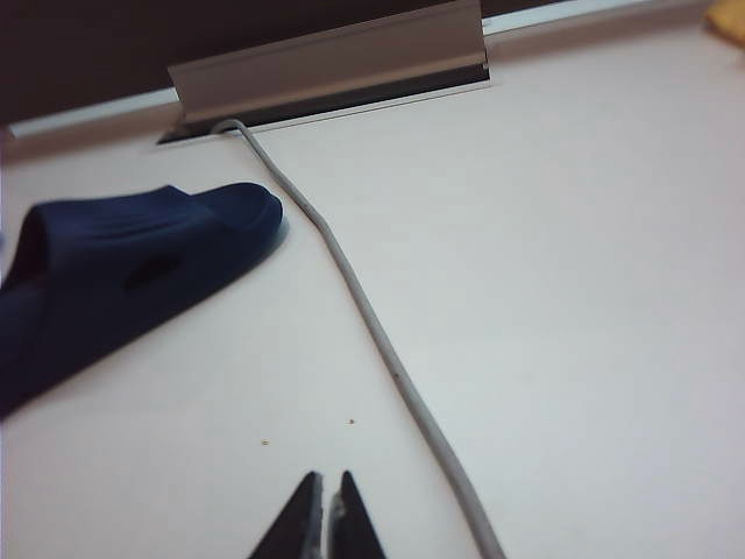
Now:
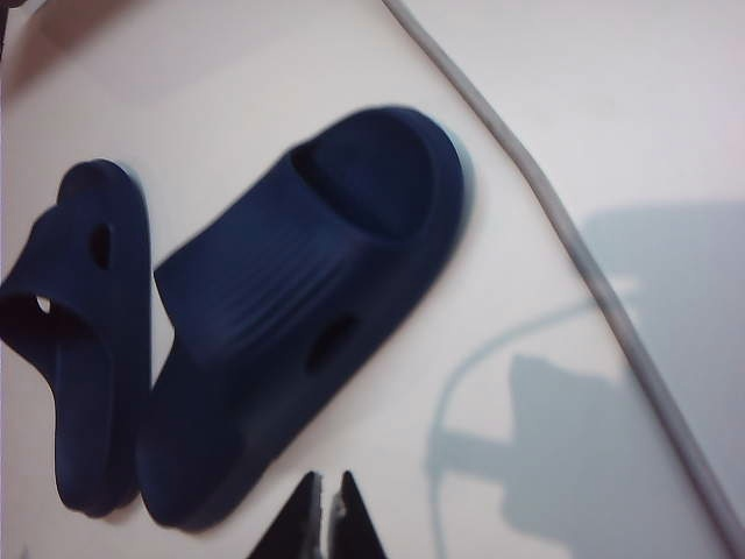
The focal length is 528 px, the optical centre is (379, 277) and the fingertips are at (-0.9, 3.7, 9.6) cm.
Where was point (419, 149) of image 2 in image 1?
[260, 196]
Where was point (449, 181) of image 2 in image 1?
[273, 210]
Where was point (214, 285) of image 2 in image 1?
[82, 212]
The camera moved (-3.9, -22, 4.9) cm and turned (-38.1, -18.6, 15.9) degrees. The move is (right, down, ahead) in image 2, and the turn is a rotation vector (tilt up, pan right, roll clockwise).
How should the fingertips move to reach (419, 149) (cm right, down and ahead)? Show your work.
Same point in image 1: (260, 196)
Lens distortion: small
With the camera's turn undone = (260, 196) rotated by (38.1, 18.6, -15.9) degrees = (339, -239)
Parallax in y = -239 - 149 = -388 px
Pixels from centre = -239 - 277 = -516 px
Depth = (focal length · move down - pixels from centre · move ahead) / parallax = (528 · (-22) - (-516) · 4.9) / (-388) = (-11616 - (-2528.4)) / (-388) = -9087.6 / (-388) = 23.4 cm
Right of the camera = (x - centre x) · depth / focal length = (419 - 379) · 23.4 / 528 = 1.8 cm
Down from the camera = (y - centre y) · depth / focal length = (149 - 277) · 23.4 / 528 = -5.7 cm
Offset = (right, down, depth) - fingertips = (1.8, -5.7, 23.4) - (-0.9, 3.7, 9.6) = (2.7, -9.4, 13.8) cm
Between the fingers? no
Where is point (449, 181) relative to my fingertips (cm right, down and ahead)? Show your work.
Same point in image 1: (273, 210)
Lens distortion: small
With the camera's turn undone = (273, 210) rotated by (38.1, 18.6, -15.9) degrees = (362, -223)
Parallax in y = -223 - 181 = -404 px
Pixels from centre = -223 - 277 = -500 px
Depth = (focal length · move down - pixels from centre · move ahead) / parallax = (528 · (-22) - (-500) · 4.9) / (-404) = (-11616 - (-2450)) / (-404) = -9166 / (-404) = 22.7 cm
Right of the camera = (x - centre x) · depth / focal length = (449 - 379) · 22.7 / 528 = 3.0 cm
Down from the camera = (y - centre y) · depth / focal length = (181 - 277) · 22.7 / 528 = -4.1 cm
Offset = (right, down, depth) - fingertips = (3.0, -4.1, 22.7) - (-0.9, 3.7, 9.6) = (3.9, -7.8, 13.1) cm
Between the fingers? no
